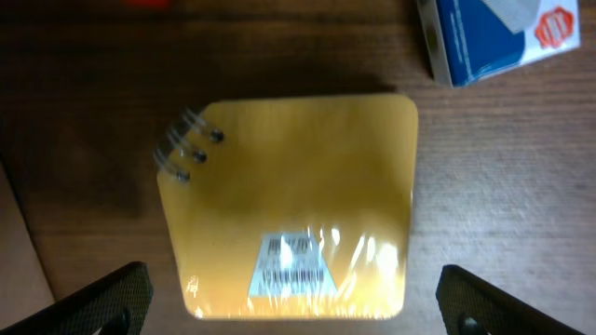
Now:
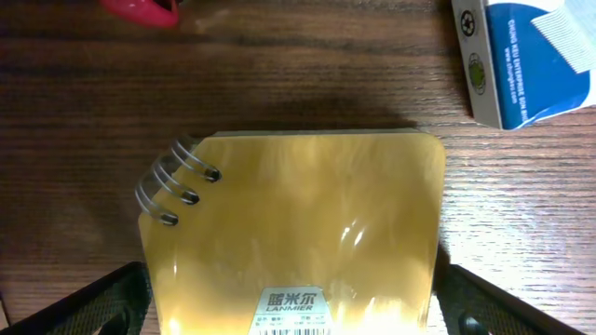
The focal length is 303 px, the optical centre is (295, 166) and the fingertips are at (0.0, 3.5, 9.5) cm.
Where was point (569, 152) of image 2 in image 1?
[523, 109]
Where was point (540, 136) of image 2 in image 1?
[496, 95]
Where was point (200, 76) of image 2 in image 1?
[193, 51]
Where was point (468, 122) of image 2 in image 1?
[430, 84]
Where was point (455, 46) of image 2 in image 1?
[415, 15]
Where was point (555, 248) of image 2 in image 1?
[513, 198]
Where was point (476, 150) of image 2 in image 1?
[439, 109]
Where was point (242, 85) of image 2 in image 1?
[230, 56]
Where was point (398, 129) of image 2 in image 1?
[374, 93]
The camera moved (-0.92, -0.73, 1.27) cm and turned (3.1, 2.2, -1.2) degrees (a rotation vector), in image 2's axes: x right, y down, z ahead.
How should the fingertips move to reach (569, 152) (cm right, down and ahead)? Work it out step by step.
In image 1: (523, 109)
Lens distortion: small
Corrected for the turn = (523, 109) rotated by (-3.1, -2.2, 1.2) degrees = (504, 132)
Shift in x = 504 - 569 = -65 px
Pixels from centre = 504 - 295 = 209 px
Depth = (focal length * move right - pixels from centre * move ahead) / shift = (303 * (-0.92) - 209 * 1.27) / (-65) = (-278.76 - 265.43) / (-65) = -544.19 / (-65) = 8.4 cm
Right of the camera = (x - centre x) * depth / focal length = (569 - 295) * 8.4 / 303 = 7.6 cm
Down from the camera = (y - centre y) * depth / focal length = (152 - 166) * 8.4 / 303 = -0.4 cm
Offset = (right, down, depth) - fingertips = (7.6, -0.4, 8.4) - (0.0, 3.5, 9.5) = (7.6, -3.9, -1.1) cm
Between the fingers? no
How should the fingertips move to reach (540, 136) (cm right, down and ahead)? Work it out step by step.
In image 1: (496, 95)
Lens distortion: small
Corrected for the turn = (496, 95) rotated by (-3.1, -2.2, 1.2) degrees = (479, 118)
Shift in x = 479 - 540 = -61 px
Pixels from centre = 479 - 295 = 184 px
Depth = (focal length * move right - pixels from centre * move ahead) / shift = (303 * (-0.92) - 184 * 1.27) / (-61) = (-278.76 - 233.68) / (-61) = -512.44 / (-61) = 8.4 cm
Right of the camera = (x - centre x) * depth / focal length = (540 - 295) * 8.4 / 303 = 6.8 cm
Down from the camera = (y - centre y) * depth / focal length = (136 - 166) * 8.4 / 303 = -0.8 cm
Offset = (right, down, depth) - fingertips = (6.8, -0.8, 8.4) - (0.0, 3.5, 9.5) = (6.8, -4.3, -1.1) cm
Between the fingers? no
